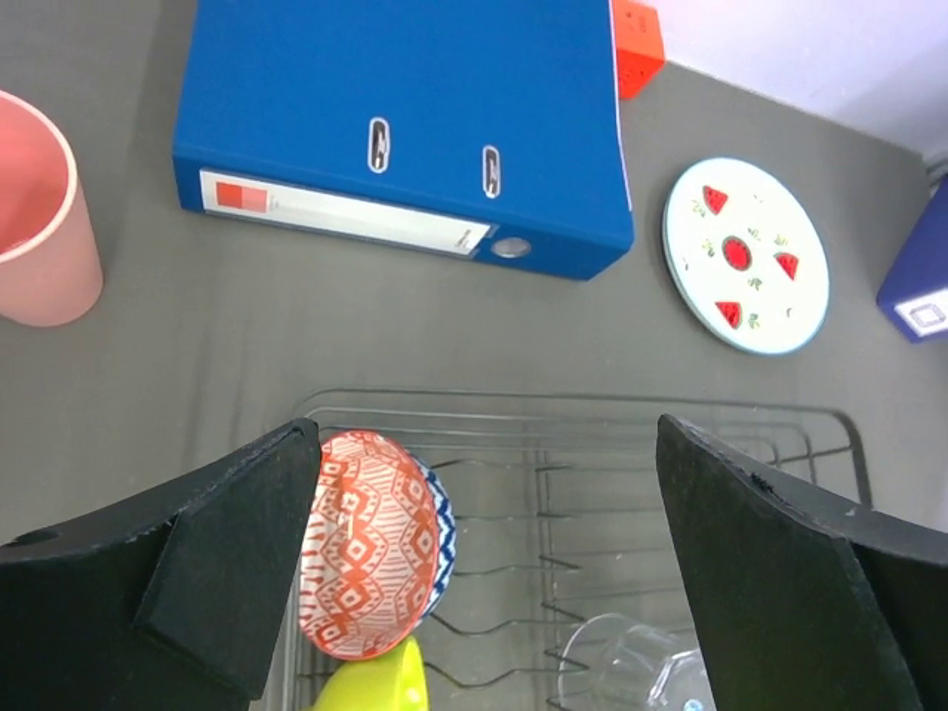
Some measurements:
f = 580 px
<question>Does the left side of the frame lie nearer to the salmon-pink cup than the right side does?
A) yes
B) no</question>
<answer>A</answer>
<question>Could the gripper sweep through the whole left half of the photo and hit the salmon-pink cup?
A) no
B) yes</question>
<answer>B</answer>
